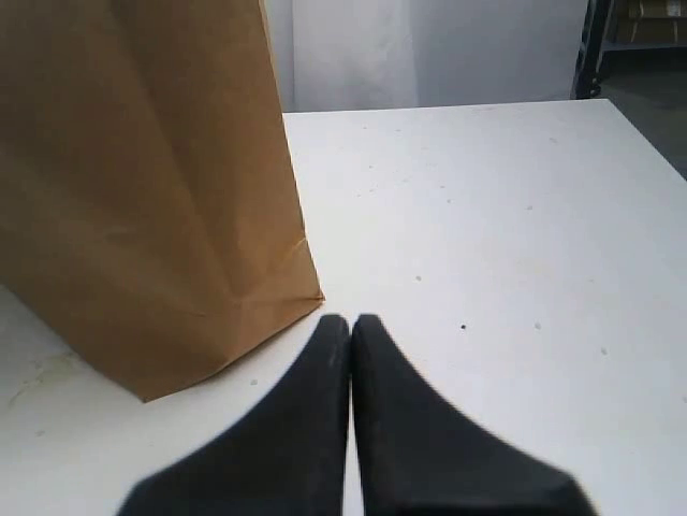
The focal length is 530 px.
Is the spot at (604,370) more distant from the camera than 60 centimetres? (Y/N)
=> N.
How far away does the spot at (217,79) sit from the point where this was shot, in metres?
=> Around 0.245 metres.
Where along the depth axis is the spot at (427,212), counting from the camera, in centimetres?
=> Around 47.9 centimetres.
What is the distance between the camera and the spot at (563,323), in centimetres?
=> Around 35.9 centimetres.
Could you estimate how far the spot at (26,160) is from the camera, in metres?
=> Around 0.230 metres.
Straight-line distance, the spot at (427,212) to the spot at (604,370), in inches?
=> Around 8.0 inches.
